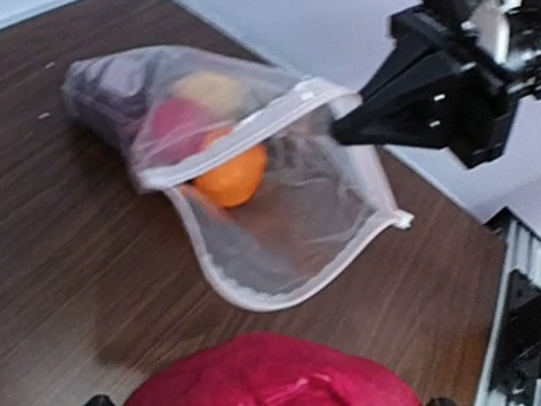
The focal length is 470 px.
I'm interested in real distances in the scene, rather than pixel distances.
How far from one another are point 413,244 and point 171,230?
292 mm

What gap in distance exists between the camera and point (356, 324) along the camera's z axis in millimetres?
442

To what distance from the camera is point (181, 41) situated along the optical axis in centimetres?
61.3

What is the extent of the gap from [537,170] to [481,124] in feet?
1.483

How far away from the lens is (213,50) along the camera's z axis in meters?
0.628

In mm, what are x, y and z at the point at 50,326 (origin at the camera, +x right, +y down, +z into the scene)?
(-167, 95, 322)

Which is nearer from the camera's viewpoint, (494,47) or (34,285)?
(494,47)

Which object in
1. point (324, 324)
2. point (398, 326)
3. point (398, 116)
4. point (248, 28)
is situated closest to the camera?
point (398, 116)

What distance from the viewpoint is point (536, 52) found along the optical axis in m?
0.262

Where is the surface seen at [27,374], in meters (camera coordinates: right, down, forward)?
(-0.175, 0.126, 0.293)

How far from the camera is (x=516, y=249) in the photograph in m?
0.629

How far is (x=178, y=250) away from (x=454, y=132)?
0.254 meters

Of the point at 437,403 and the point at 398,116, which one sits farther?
the point at 398,116

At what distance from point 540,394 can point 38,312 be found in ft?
1.797

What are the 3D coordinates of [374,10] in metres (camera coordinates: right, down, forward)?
(0.147, -0.269, 0.607)

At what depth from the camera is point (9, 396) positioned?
0.277 m

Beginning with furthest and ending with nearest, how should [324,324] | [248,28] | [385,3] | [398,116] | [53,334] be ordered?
[248,28] → [385,3] → [324,324] → [53,334] → [398,116]

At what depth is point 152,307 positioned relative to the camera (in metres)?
0.369

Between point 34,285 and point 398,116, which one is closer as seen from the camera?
point 398,116

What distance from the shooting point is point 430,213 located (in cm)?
59.7

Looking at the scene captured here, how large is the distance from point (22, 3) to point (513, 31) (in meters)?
0.579

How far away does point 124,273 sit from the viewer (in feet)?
1.237
